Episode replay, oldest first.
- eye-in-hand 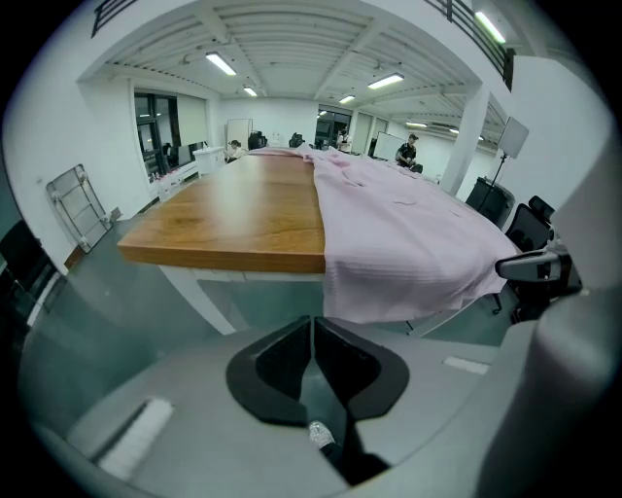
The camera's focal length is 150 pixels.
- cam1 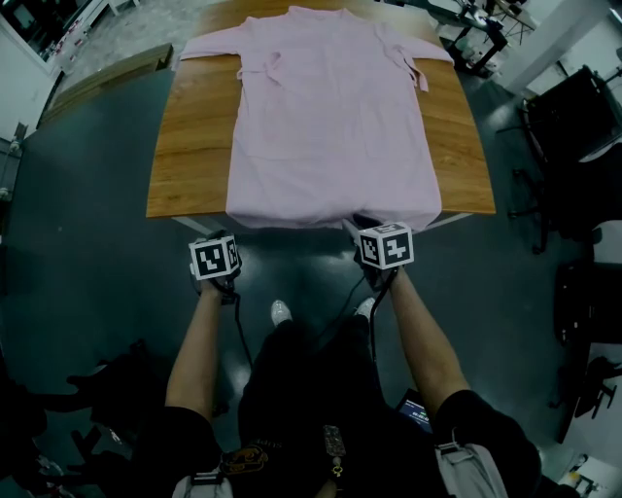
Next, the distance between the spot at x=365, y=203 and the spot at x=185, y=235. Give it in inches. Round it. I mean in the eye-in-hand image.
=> 8 inches
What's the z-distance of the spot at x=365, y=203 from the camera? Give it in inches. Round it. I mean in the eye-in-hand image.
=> 7 inches
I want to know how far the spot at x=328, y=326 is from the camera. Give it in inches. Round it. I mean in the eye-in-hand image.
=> 4 inches
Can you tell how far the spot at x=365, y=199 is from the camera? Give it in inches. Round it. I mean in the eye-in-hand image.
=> 8 inches
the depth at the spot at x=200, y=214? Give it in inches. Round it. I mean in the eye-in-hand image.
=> 6 inches
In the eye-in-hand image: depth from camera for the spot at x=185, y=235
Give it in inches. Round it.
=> 5 inches
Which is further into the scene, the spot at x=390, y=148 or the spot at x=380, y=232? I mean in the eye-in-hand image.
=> the spot at x=390, y=148
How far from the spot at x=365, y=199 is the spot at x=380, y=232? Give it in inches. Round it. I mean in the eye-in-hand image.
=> 3 inches
